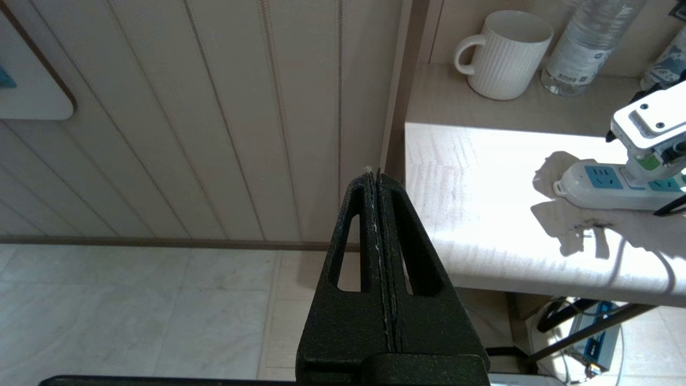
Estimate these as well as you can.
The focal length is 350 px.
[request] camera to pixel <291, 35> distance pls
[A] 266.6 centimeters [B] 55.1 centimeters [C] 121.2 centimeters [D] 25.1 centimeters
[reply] B
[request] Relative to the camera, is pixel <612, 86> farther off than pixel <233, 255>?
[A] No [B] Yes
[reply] A
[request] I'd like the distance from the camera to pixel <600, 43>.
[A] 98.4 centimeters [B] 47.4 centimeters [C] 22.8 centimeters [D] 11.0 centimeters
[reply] B
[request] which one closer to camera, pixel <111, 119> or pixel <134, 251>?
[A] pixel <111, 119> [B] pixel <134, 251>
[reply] A
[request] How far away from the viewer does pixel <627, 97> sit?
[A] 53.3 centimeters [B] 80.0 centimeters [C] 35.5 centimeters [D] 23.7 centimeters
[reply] A
